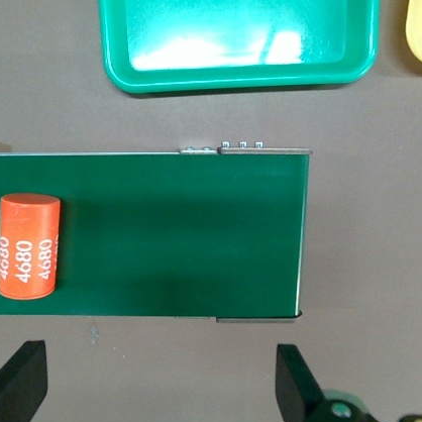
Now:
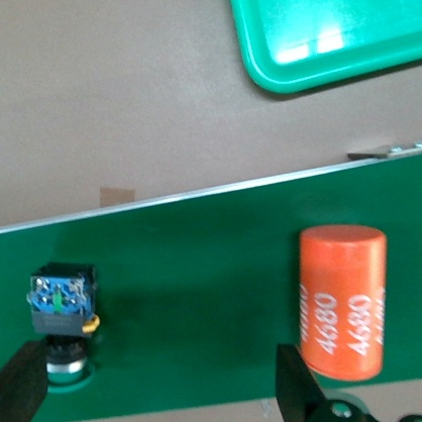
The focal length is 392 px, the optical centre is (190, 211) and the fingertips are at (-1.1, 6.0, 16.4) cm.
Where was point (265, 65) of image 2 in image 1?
[119, 69]
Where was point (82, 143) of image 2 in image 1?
out of view
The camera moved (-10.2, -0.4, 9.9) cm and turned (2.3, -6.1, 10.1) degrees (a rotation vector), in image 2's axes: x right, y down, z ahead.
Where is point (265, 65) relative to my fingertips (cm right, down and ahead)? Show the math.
In image 1: (119, 69)
Lens distortion: small
With the camera's turn undone = (119, 69) rotated by (-2.3, 6.1, -10.1) degrees = (140, 99)
Disparity in x = 140 − 265 = -125 px
Pixels from centre = 140 − 190 = -50 px
Depth = (focal length × move right − pixels from centre × move ahead) / disparity = (392 × (-10.2) − (-50) × 9.9) / (-125) = (-3998.4 − (-495)) / (-125) = -3503.4 / (-125) = 28.0 cm
Right of the camera = (x − centre x) × depth / focal length = (265 − 190) × 28.0 / 392 = 5.4 cm
Down from the camera = (y − centre y) × depth / focal length = (65 − 211) × 28.0 / 392 = -10.4 cm
Offset = (right, down, depth) − fingertips = (5.4, -10.4, 28.0) − (-1.1, 6.0, 16.4) = (6.5, -16.4, 11.6) cm
Between the fingers? no
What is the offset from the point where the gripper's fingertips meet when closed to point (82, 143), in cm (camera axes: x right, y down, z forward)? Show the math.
In image 1: out of view, so can't triangulate
Depth by eye ≈ 32.2 cm
Right of the camera = (x − centre x) × depth / focal length = (82 − 190) × 32.2 / 392 = -8.9 cm
Down from the camera = (y − centre y) × depth / focal length = (143 − 211) × 32.2 / 392 = -5.6 cm
Offset = (right, down, depth) − fingertips = (-8.9, -5.6, 32.2) − (-1.1, 6.0, 16.4) = (-7.8, -11.6, 15.8) cm
Between the fingers? no
